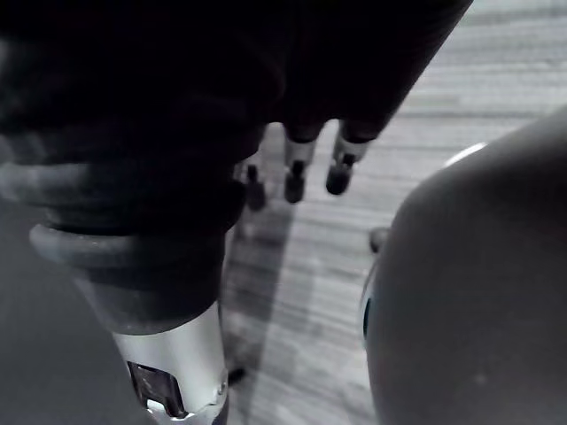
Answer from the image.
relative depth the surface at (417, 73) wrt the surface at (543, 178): -30mm
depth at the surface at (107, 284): 66mm
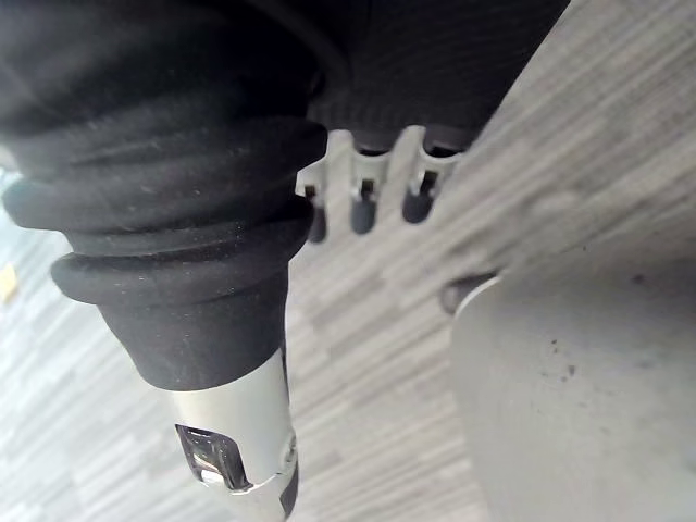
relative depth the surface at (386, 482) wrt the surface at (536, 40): 496mm
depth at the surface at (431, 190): 177mm
